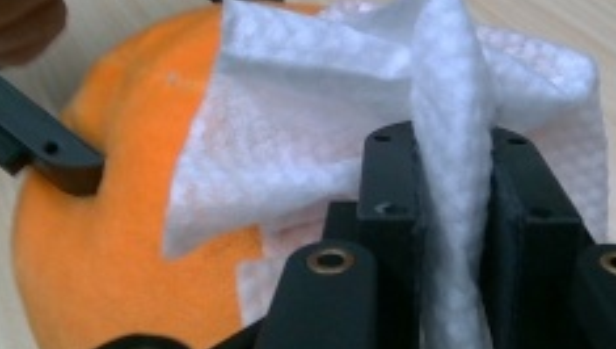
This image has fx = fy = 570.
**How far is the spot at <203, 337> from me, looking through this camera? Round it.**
0.11 metres

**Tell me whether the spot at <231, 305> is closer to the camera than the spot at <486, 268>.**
no

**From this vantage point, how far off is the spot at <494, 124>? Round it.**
0.10 metres

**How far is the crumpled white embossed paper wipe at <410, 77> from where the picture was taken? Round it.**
0.10 metres

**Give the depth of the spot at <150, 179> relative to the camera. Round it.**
0.13 metres

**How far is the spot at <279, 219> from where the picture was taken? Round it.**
0.11 metres

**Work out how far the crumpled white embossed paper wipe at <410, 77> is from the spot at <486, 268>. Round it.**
0.03 metres

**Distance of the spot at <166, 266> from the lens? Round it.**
0.11 metres

